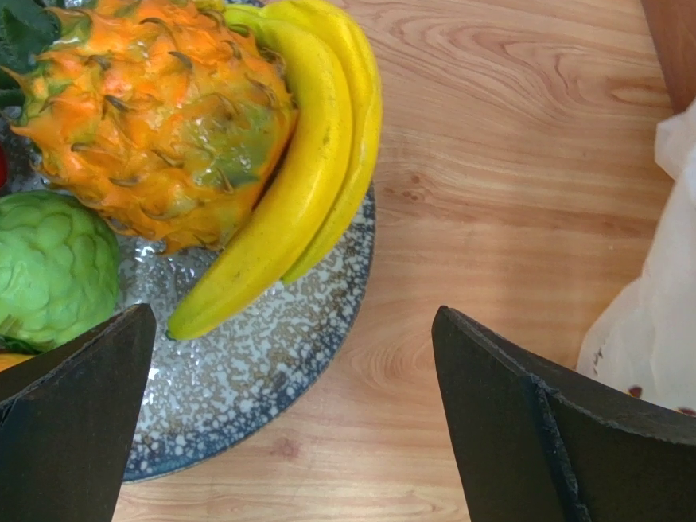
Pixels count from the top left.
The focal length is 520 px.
the plastic bag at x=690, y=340 L-R distance from jaws (meters):
right by 0.165
TCP lateral offset to the green fruit (meters):
left by 0.103
Euclidean distance to the speckled plate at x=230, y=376 from fingertips (meters):
0.144
the green fruit forward separation from the jaw tips along the tool axis (meters):
0.047
